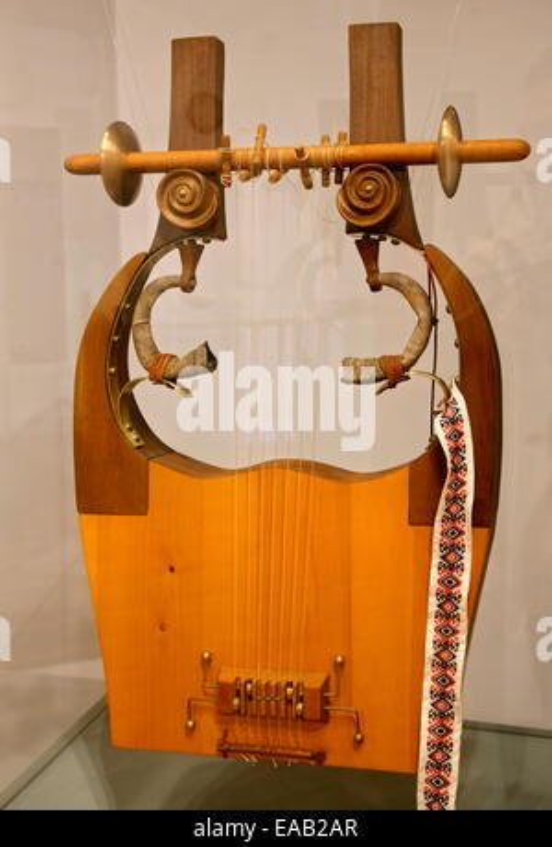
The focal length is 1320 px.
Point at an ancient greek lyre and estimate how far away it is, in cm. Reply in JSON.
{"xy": [205, 505], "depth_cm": 118.1}
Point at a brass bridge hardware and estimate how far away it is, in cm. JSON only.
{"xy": [273, 695], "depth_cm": 116.7}
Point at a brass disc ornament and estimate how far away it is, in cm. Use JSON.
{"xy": [449, 151], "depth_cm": 110.8}
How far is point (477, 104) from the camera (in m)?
1.331
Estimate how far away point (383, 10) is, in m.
1.303
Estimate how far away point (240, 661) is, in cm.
118.5
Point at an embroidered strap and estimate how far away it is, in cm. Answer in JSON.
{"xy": [448, 615], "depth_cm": 113.0}
